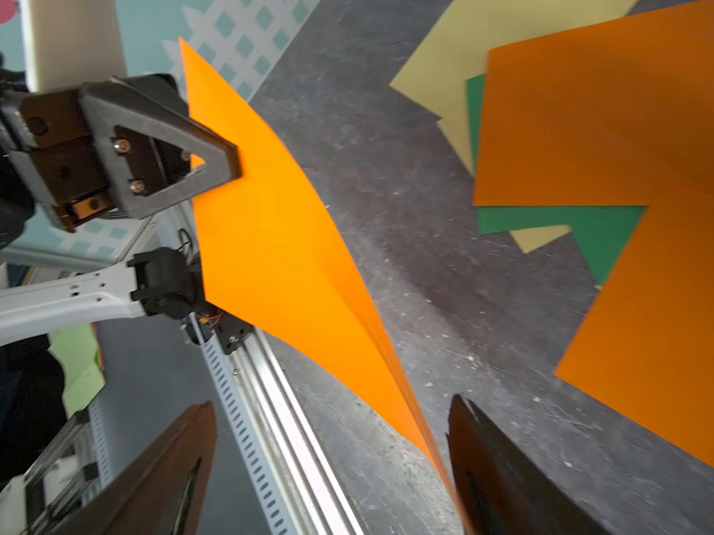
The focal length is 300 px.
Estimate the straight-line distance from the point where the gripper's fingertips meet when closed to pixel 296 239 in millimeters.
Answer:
88

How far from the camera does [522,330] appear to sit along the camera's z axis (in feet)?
1.086

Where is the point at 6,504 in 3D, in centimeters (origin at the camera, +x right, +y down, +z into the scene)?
(-83.0, 52.5, 63.7)

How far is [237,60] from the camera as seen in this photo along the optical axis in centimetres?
55.8

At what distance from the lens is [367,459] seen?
1.220 ft

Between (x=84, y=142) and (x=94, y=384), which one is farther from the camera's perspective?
(x=94, y=384)

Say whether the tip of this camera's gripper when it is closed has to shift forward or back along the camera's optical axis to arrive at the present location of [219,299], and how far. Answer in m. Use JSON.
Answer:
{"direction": "forward", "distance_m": 0.106}

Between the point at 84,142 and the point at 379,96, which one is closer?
the point at 84,142

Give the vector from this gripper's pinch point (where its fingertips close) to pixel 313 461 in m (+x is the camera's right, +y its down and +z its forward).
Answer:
(-0.049, 0.190, 0.302)

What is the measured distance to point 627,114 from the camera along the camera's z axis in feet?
1.064

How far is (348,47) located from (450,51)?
0.172 metres

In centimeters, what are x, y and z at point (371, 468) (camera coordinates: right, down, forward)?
(1.4, 22.4, 36.8)

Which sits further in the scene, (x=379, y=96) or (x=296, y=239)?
(x=379, y=96)

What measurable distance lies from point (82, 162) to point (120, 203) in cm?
2.6

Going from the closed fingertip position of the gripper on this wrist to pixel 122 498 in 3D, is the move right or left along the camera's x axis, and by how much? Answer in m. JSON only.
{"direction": "left", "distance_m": 0.034}

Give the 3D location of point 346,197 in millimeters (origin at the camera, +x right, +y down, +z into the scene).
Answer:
(-19, -98, 443)

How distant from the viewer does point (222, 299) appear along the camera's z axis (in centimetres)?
20.1

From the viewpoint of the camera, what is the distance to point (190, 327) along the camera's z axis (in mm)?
534

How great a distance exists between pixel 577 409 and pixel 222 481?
473 mm

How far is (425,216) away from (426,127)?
115 millimetres

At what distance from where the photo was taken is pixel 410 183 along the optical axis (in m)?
0.406

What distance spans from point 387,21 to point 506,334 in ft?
1.495

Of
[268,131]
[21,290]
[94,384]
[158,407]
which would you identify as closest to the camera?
[268,131]

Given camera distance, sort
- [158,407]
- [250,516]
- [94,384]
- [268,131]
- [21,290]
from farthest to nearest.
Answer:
[94,384] → [158,407] → [250,516] → [21,290] → [268,131]

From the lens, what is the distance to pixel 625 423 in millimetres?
291

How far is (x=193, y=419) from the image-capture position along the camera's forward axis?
8.1cm

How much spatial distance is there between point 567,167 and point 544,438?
255 millimetres
